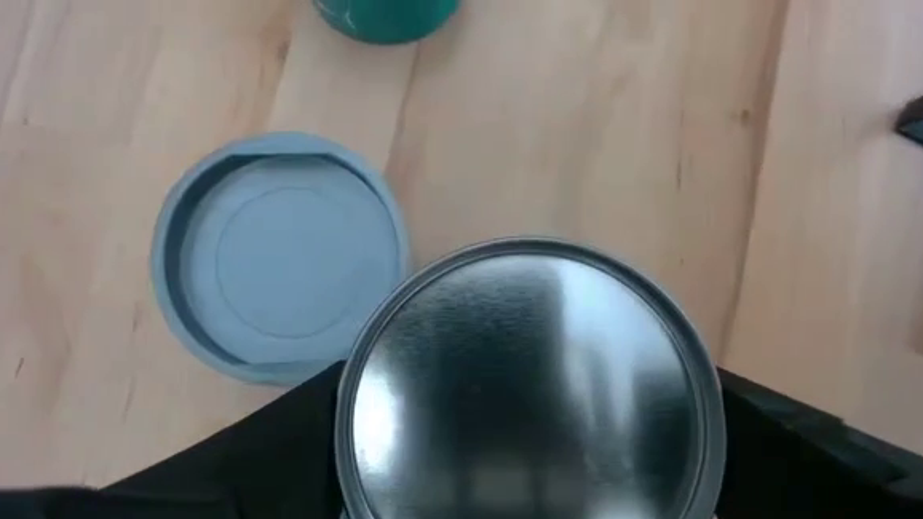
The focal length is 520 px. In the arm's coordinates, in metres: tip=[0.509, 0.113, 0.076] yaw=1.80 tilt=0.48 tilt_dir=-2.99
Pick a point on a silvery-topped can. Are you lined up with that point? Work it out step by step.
Silvery-topped can: pixel (527, 406)
Where the gripper would land: (526, 378)
Gap right in the image ≈ -0.002 m
Gap up in the image ≈ -0.005 m
Image right, in the arm's axes = (cos(yaw), sin(yaw)) = (cos(1.80), sin(1.80)) = (-0.227, 0.974)
Image up, in the arm's axes = (-sin(yaw), cos(yaw)) = (-0.974, -0.227)
Move = gap right · image right + gap up · image up = -0.002 · (-0.227, 0.974) + (-0.005) · (-0.974, -0.227) = (0.005, -0.001) m
Goal = tip + move = (0.509, 0.113) + (0.005, -0.001) = (0.514, 0.112) m
Distance to move = √(0.005² + (-0.001)²) = 0.005 m
Lined up (within 0.02 m)? 0.005 < 0.02, so yes
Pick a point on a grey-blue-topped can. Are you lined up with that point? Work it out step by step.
Grey-blue-topped can: pixel (281, 254)
Where the gripper would land: (526, 378)
Gap right in the image ≈ -0.061 m
Gap up in the image ≈ 0.031 m
Image right, in the arm's axes = (cos(yaw), sin(yaw)) = (cos(1.80), sin(1.80)) = (-0.227, 0.974)
Image up, in the arm's axes = (-sin(yaw), cos(yaw)) = (-0.974, -0.227)
Move = gap right · image right + gap up · image up = -0.061 · (-0.227, 0.974) + 0.031 · (-0.974, -0.227) = (-0.016, -0.066) m
Goal = tip + move = (0.509, 0.113) + (-0.016, -0.066) = (0.493, 0.047) m
Distance to move = √((-0.016)² + (-0.066)²) = 0.068 m
Lined up (within 0.02 m)? 0.068 ≥ 0.02, so no
